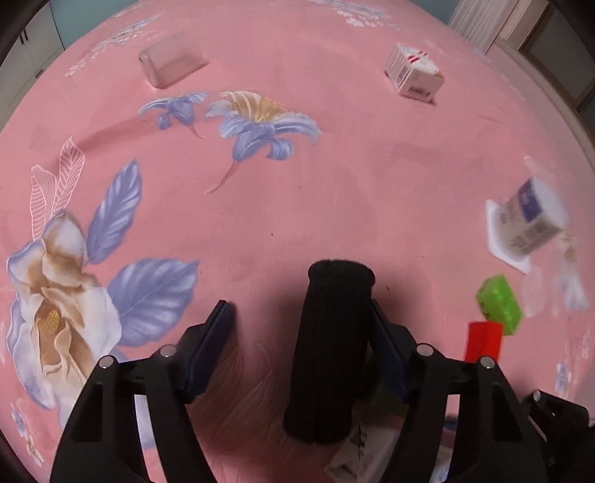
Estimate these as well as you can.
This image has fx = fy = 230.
Prompt: I'd like to know the distance between the black ribbed tube seen at (331, 351) and pixel (212, 56). Give it in inches. Write 'not visible' for anything that's not in the picture.
Response: around 11 in

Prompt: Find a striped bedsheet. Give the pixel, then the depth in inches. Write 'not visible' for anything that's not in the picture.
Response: not visible

